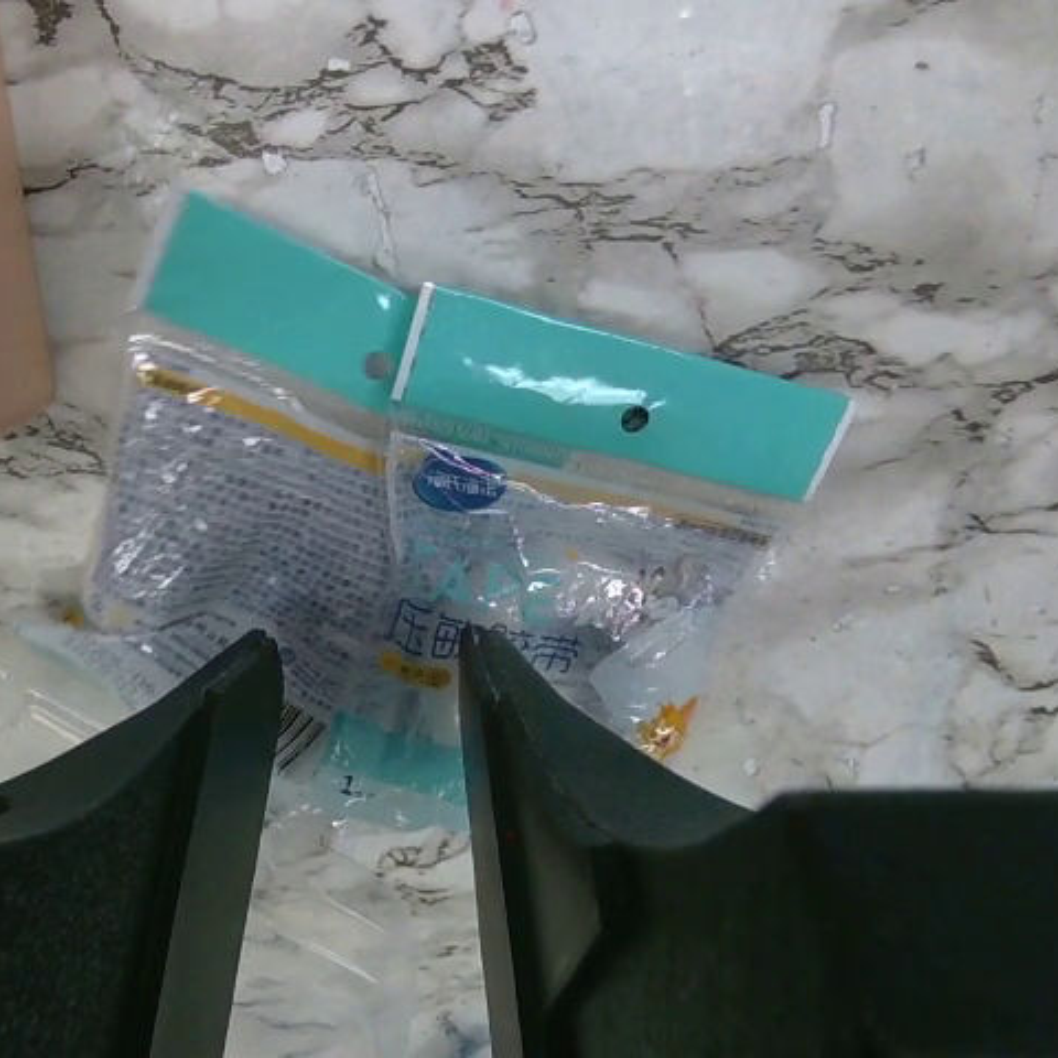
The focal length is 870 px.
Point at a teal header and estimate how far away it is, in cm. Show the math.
Position in the image: (241, 285)
Endpoints: (162, 249), (400, 353)
Span in the image = sqrt((400 - 162)**2 + (353 - 249)**2) = 260 px
True span ~ 4.2 cm
Depth = focal length * true span / span in the image = 870 * 4.2 / 260 = 14.1 cm
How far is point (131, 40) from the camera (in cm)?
13.1
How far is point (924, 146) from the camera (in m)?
0.14
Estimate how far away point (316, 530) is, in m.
0.15
